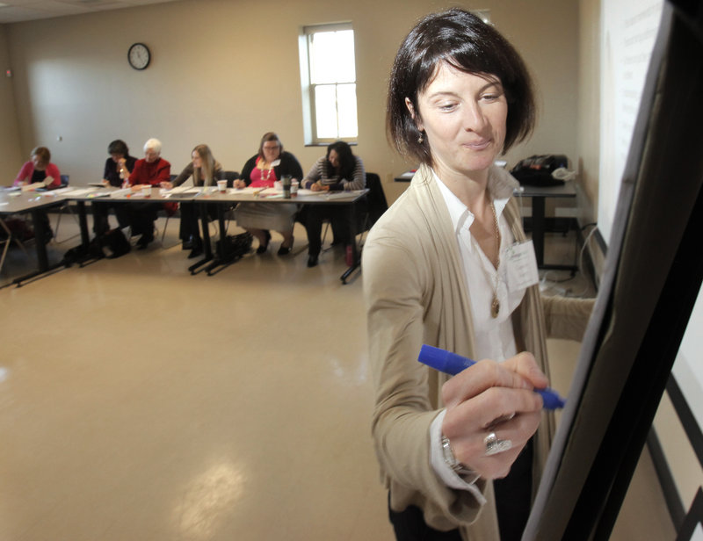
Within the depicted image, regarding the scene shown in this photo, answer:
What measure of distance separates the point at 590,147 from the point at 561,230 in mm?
1587

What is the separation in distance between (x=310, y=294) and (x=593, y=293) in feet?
7.08

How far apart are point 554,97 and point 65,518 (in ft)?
19.8

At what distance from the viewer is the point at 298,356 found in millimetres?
3537

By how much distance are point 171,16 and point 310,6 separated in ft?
6.79

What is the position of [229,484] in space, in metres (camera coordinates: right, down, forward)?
(-0.52, 0.91, 2.40)

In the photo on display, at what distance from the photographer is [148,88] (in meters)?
8.12

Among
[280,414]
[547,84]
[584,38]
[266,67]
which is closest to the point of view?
[280,414]

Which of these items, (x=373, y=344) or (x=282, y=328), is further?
(x=282, y=328)

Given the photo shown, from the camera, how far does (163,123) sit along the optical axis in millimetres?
8148

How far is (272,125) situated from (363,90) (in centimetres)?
138

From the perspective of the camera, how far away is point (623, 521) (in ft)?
6.67

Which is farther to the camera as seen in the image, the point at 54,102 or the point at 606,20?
the point at 54,102

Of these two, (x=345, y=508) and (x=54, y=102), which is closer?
(x=345, y=508)

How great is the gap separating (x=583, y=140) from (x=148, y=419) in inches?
180

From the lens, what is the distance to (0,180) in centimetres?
888

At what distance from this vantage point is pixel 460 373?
0.46 metres

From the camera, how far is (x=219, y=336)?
152 inches

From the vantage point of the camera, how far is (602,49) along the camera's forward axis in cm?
375

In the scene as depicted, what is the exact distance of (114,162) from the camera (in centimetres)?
679

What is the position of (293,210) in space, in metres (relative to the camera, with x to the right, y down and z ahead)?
(-0.60, -0.62, 5.77)

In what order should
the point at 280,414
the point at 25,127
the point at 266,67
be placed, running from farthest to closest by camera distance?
1. the point at 25,127
2. the point at 266,67
3. the point at 280,414

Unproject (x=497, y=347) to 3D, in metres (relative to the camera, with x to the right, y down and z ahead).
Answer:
(0.25, 0.13, 0.97)
